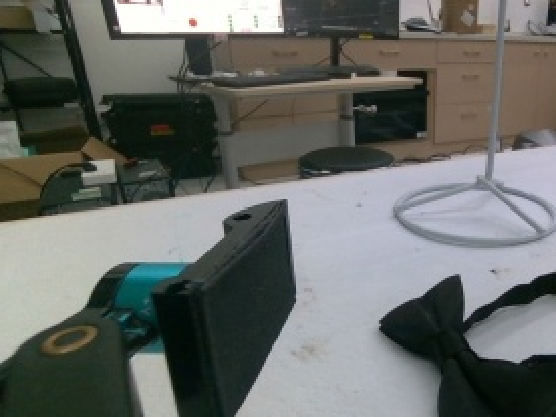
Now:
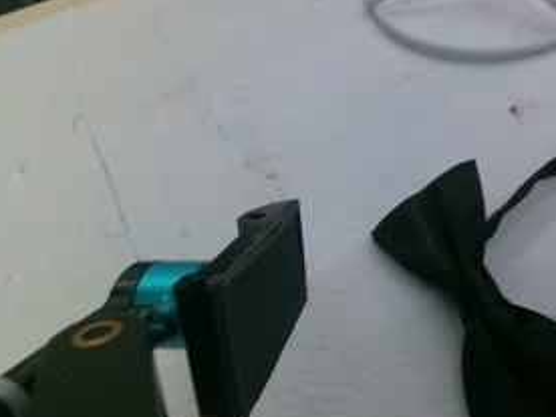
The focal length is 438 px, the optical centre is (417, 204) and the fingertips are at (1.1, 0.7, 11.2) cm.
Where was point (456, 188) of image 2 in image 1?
[445, 291]
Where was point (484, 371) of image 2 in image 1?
[454, 393]
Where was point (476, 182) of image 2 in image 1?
[459, 290]
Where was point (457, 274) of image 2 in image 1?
[439, 334]
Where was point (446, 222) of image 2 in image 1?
[435, 309]
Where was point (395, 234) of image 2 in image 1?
[396, 318]
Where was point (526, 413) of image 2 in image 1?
out of view
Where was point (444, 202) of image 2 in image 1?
[435, 298]
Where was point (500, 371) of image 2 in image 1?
[467, 390]
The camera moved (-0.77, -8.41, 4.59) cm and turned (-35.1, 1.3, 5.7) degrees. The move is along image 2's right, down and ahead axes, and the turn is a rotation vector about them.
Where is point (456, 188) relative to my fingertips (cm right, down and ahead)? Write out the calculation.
Same point in image 1: (445, 291)
Lens distortion: small
With the camera's turn undone = (445, 291) rotated by (35.1, -1.3, -5.7) degrees = (431, 8)
Parallax in y = 8 - 188 = -180 px
Pixels from centre = 8 - 204 = -196 px
Depth = (focal length * move down - pixels from centre * move ahead) / parallax = (438 * (-8.41) - (-196) * 4.59) / (-180) = (-3683.58 - (-899.64)) / (-180) = -2783.94 / (-180) = 15.5 cm
Right of the camera = (x - centre x) * depth / focal length = (456 - 417) * 15.5 / 438 = 1.4 cm
Down from the camera = (y - centre y) * depth / focal length = (188 - 204) * 15.5 / 438 = -0.6 cm
From the fingertips = (right, down, depth) - fingertips = (1.4, -0.6, 15.5) - (1.1, 0.7, 11.2) = (0.3, -1.3, 4.3) cm
Would the fingertips close on that exact spot? no
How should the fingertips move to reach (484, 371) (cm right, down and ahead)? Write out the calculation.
Same point in image 1: (454, 393)
Lens distortion: small
With the camera's turn undone = (454, 393) rotated by (35.1, -1.3, -5.7) degrees = (446, 109)
Parallax in y = 109 - 371 = -262 px
Pixels from centre = 109 - 204 = -95 px
Depth = (focal length * move down - pixels from centre * move ahead) / parallax = (438 * (-8.41) - (-95) * 4.59) / (-262) = (-3683.58 - (-436.05)) / (-262) = -3247.53 / (-262) = 12.4 cm
Right of the camera = (x - centre x) * depth / focal length = (484 - 417) * 12.4 / 438 = 1.9 cm
Down from the camera = (y - centre y) * depth / focal length = (371 - 204) * 12.4 / 438 = 4.7 cm
From the fingertips = (right, down, depth) - fingertips = (1.9, 4.7, 12.4) - (1.1, 0.7, 11.2) = (0.8, 4.0, 1.2) cm
Would the fingertips close on that exact spot? no
